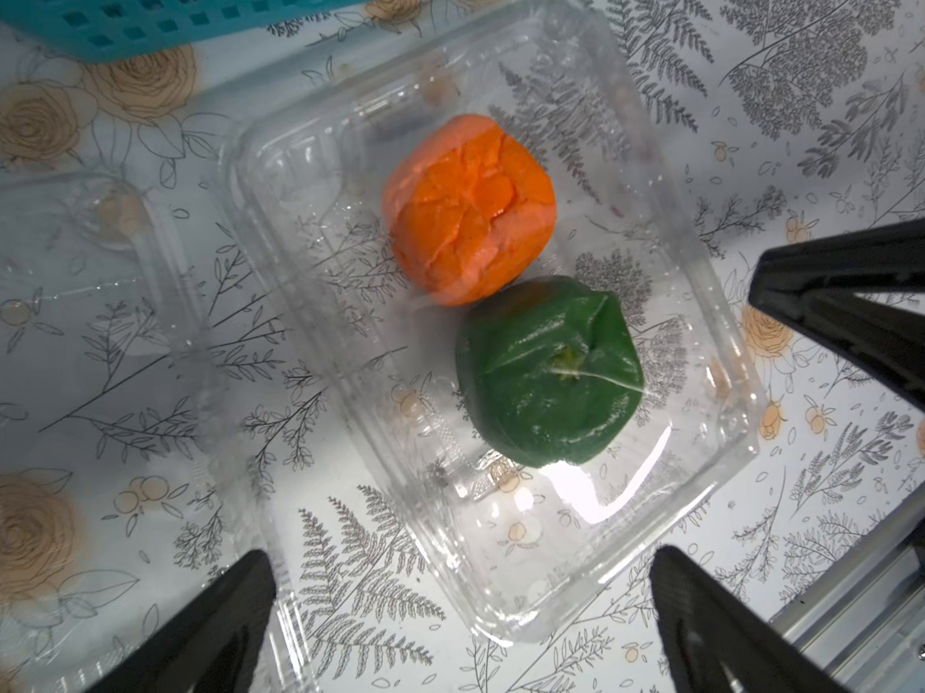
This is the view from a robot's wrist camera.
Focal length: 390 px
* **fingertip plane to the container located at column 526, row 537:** 6.9 centimetres
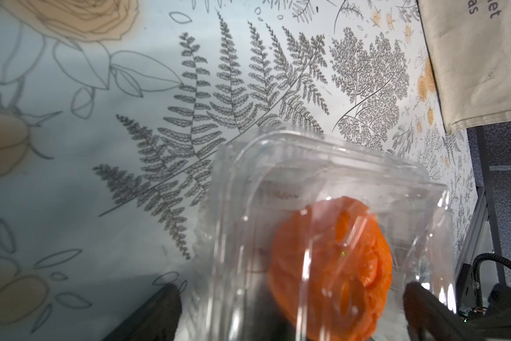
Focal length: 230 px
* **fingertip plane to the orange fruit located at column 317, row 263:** 0.7 centimetres
